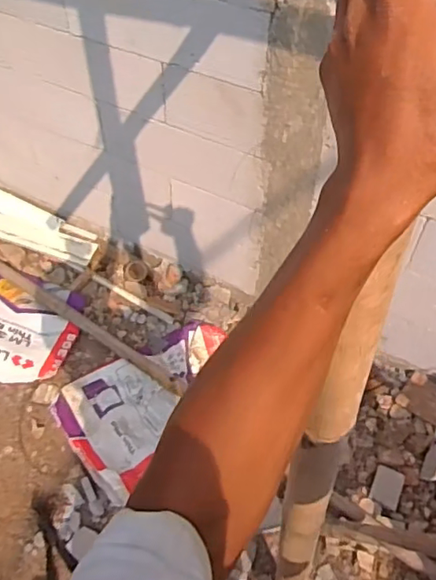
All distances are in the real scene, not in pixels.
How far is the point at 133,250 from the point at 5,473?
86.8 centimetres

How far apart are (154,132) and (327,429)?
1.290 m

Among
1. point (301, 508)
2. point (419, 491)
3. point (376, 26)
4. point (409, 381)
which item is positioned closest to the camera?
point (376, 26)

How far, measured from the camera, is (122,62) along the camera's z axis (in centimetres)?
149.9

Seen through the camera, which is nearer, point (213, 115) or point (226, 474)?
point (226, 474)

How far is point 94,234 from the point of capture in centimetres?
216.0

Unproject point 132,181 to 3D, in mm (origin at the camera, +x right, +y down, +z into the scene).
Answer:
(-293, -376, 1882)

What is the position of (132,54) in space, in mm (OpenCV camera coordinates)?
(-233, -642, 1461)

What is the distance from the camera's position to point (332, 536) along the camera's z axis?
5.012ft

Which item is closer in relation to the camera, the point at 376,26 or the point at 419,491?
the point at 376,26

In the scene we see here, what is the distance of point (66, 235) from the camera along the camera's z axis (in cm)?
213.7

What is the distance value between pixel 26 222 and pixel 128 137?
739mm

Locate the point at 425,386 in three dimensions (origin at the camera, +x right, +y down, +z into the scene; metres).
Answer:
(0.648, 0.294, 1.810)

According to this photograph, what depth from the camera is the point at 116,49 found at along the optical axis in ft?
4.851

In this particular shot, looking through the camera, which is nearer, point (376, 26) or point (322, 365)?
point (376, 26)

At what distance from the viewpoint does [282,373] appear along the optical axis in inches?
12.28

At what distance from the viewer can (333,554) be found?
1528 millimetres

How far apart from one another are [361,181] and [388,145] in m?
0.021

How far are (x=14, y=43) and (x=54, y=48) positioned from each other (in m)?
0.177

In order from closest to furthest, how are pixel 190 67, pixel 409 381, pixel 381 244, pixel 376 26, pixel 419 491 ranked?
pixel 376 26 < pixel 381 244 < pixel 190 67 < pixel 419 491 < pixel 409 381

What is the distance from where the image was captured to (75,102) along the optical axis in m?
1.709

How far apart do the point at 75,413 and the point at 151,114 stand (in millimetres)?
924

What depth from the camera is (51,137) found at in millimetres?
1886
